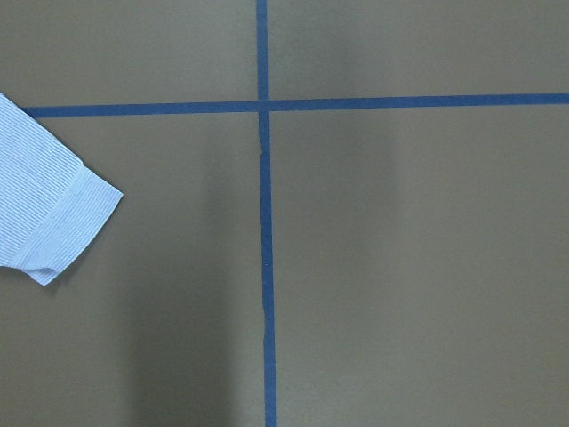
- If you were moving the cuff instead, would you move it right or left, as the camera sees it, to put it dead centre?
A: left
B: right
- B
- In a horizontally flipped print of this photo, which half, left or right, should you tell a friend to check for the cuff?
A: left
B: right
- B
